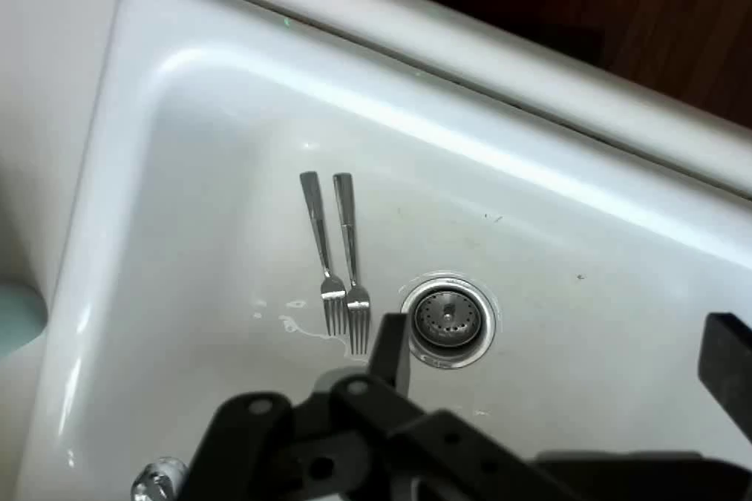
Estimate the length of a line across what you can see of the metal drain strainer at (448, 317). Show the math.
Actual size: about 7.2 cm
Endpoints: (448, 290), (448, 347)
Size in the image = 347 - 290 = 57 px
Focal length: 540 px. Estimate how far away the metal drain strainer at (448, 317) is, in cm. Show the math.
Depth = focal length * actual size / size in the image = 540 * 7.2 / 57 = 68.2 cm
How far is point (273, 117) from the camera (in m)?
0.557
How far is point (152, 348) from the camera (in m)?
0.558
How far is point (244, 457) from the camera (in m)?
0.093
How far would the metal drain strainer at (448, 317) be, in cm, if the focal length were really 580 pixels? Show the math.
Depth = focal length * actual size / size in the image = 580 * 7.2 / 57 = 73.3 cm
